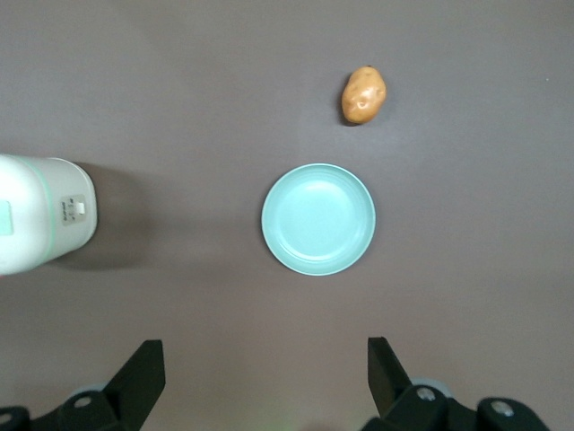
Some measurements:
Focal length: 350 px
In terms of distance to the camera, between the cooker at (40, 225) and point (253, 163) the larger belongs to point (253, 163).
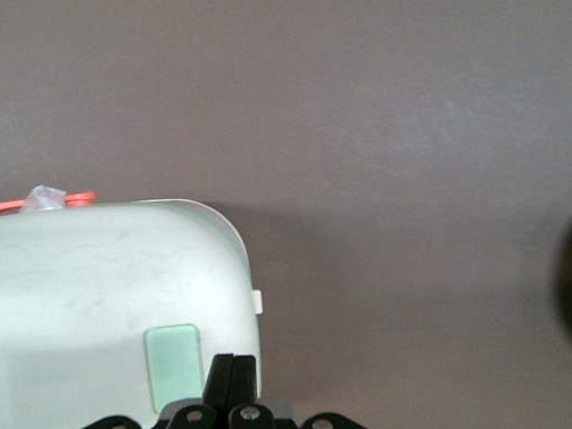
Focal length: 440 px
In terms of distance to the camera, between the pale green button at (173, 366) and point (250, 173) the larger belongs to point (250, 173).
